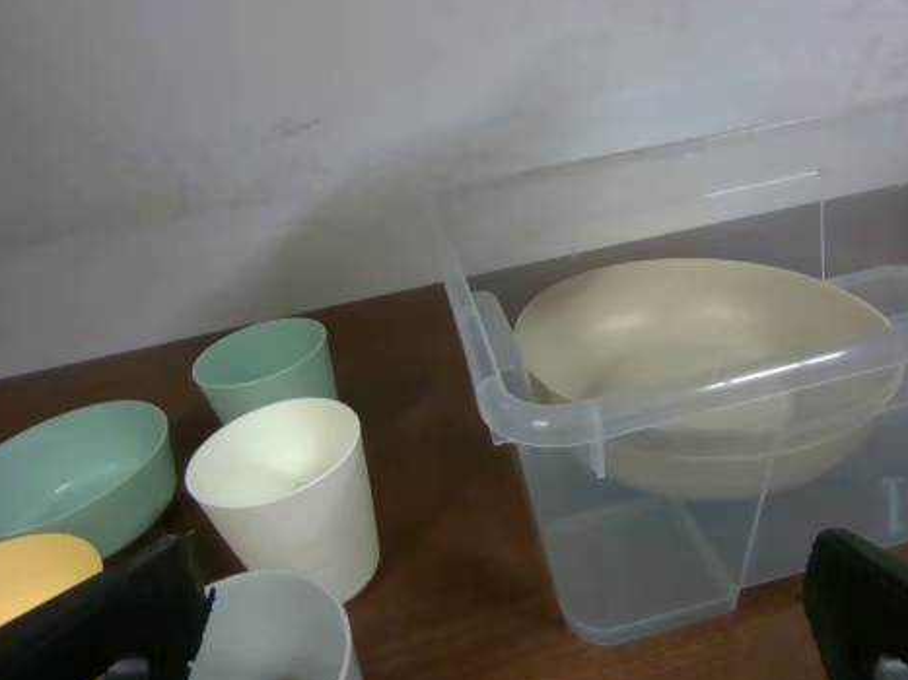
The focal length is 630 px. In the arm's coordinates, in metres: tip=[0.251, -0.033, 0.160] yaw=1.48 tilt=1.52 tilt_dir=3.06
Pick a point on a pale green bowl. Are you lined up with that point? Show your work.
Pale green bowl: pixel (78, 478)
Going straight down, the gripper lands: below the image
Gap right in the image ~ -0.312 m
Gap up in the image ~ 0.251 m
Image right, in the arm's axes = (cos(yaw), sin(yaw)) = (cos(1.48), sin(1.48)) = (0.091, 0.996)
Image up, in the arm's axes = (-sin(yaw), cos(yaw)) = (-0.996, 0.091)
Move = gap right * image right + gap up * image up = -0.312 * (0.091, 0.996) + 0.251 * (-0.996, 0.091) = (-0.278, -0.288) m
Target = tip + move = (0.251, -0.033) + (-0.278, -0.288) = (-0.027, -0.321) m
Length of the move = sqrt((-0.278)**2 + (-0.288)**2) = 0.400 m
Lined up (within 0.02 m)? 0.400 >= 0.02, so no
